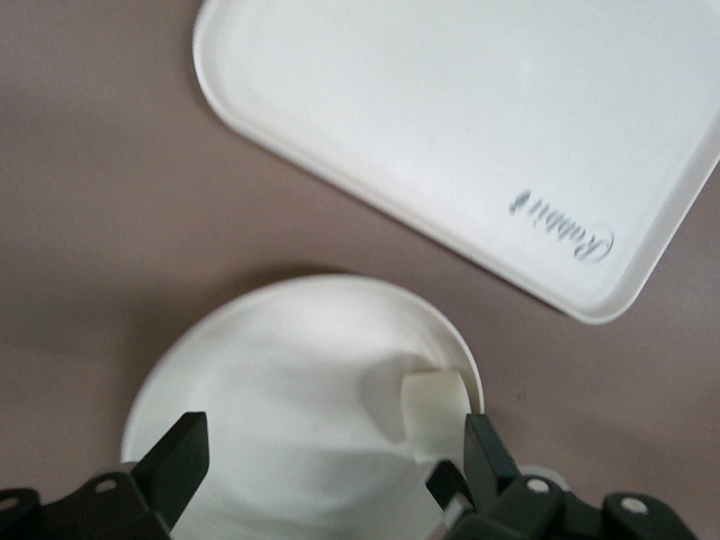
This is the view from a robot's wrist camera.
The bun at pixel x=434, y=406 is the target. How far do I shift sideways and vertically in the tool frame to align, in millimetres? right 51 mm, then down 22 mm
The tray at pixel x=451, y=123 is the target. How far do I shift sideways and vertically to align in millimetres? right 58 mm, then up 138 mm
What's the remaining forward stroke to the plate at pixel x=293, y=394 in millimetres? about 83 mm
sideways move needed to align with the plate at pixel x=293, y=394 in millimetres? left 30 mm
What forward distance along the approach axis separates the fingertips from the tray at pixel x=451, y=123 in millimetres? about 84 mm
